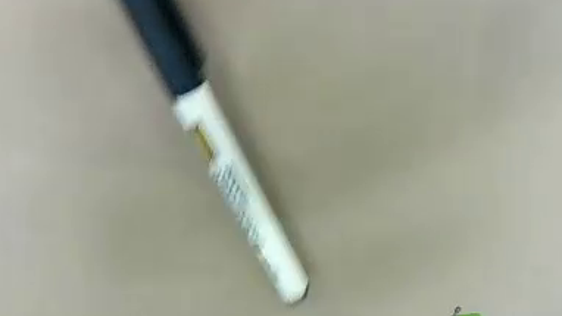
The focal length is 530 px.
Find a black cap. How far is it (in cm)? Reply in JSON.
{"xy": [153, 16], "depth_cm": 15.0}
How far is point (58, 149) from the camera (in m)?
0.182
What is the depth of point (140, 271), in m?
0.203
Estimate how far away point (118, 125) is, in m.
0.177
